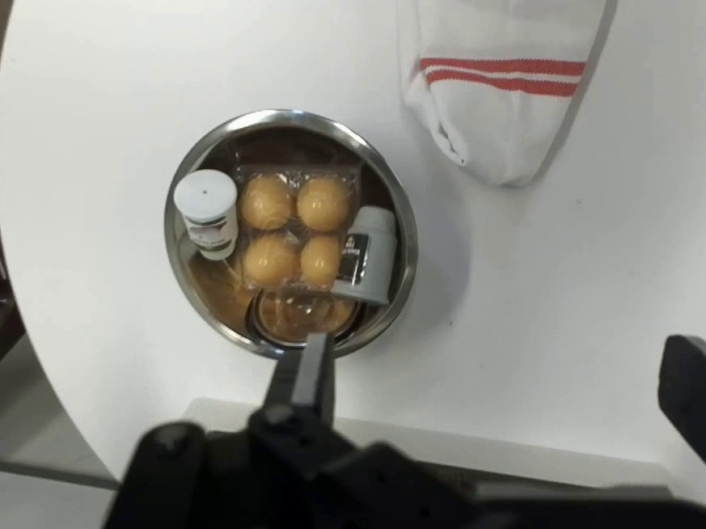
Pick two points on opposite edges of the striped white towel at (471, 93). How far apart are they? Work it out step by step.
True size ≈ 13.2 cm
Opposite edges: (401, 93), (581, 93)
Size in pixels = 581 − 401 = 180 px
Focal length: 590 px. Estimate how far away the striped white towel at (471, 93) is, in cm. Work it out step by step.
Distance = focal length × true size / size in pixels = 590 × 13.2 / 180 = 43.3 cm
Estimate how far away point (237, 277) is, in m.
0.512
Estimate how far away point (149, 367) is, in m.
0.608
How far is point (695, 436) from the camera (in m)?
0.143
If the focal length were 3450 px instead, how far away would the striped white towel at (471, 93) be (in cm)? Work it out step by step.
Distance = focal length × true size / size in pixels = 3450 × 13.2 / 180 = 253.0 cm
